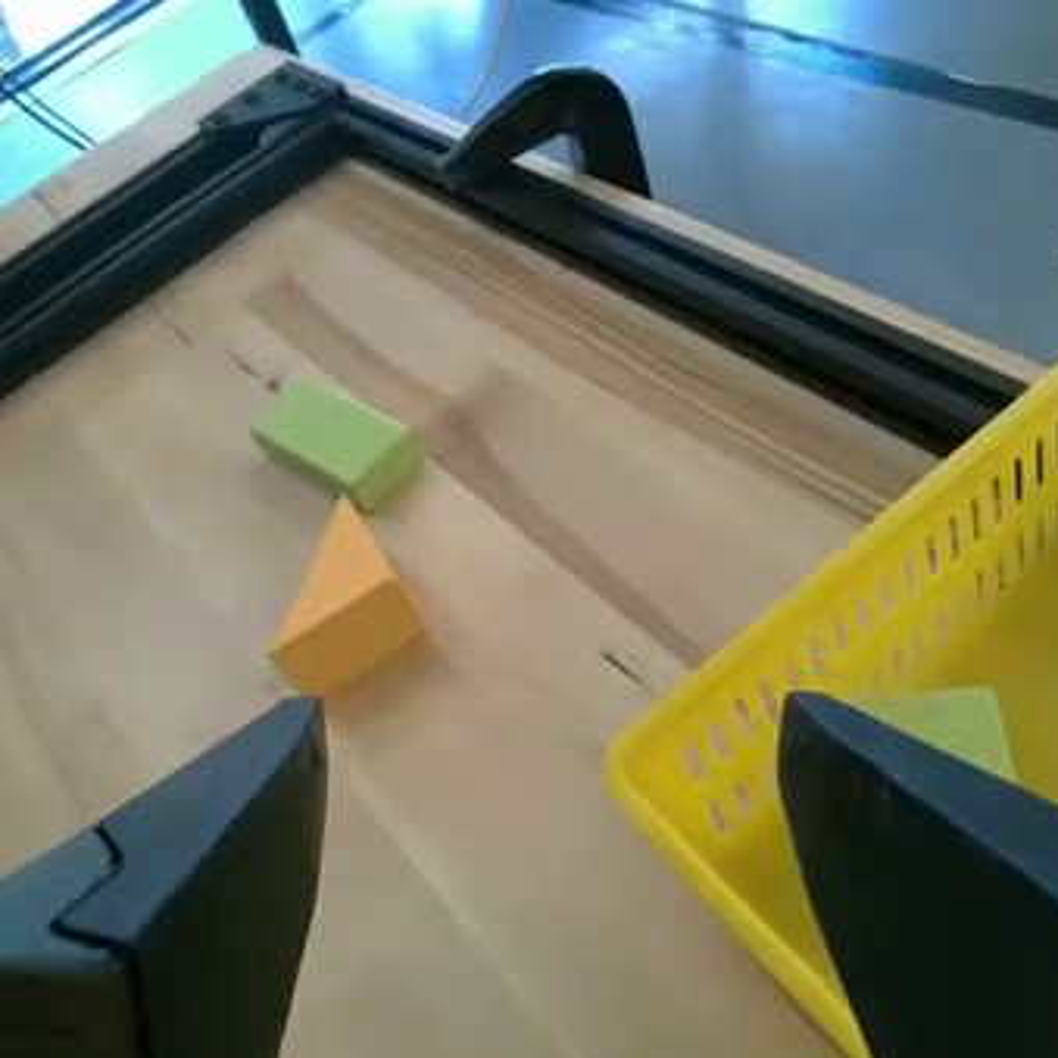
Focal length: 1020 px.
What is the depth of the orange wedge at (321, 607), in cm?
28.9
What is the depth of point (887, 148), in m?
1.83
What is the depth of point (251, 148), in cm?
52.7
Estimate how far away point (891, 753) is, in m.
0.09
